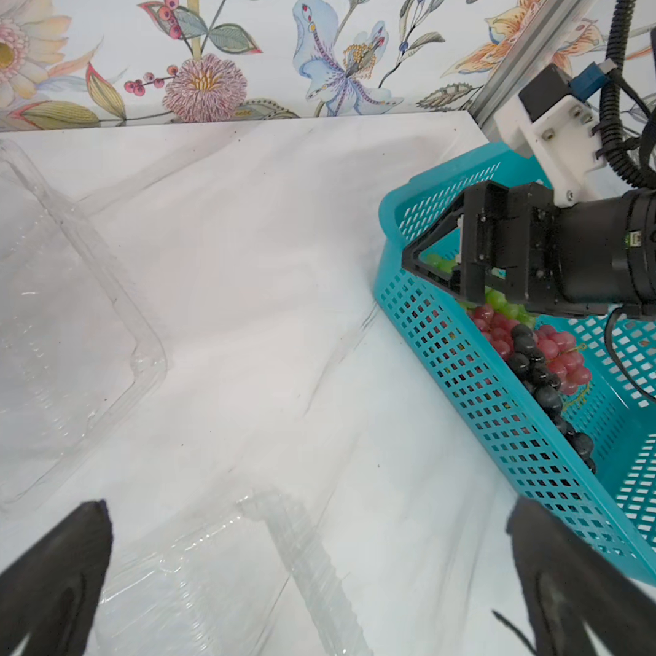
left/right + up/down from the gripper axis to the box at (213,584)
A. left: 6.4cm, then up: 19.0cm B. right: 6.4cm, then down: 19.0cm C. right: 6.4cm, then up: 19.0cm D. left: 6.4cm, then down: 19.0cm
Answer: D
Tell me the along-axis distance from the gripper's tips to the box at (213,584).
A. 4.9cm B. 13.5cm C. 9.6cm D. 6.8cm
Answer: C
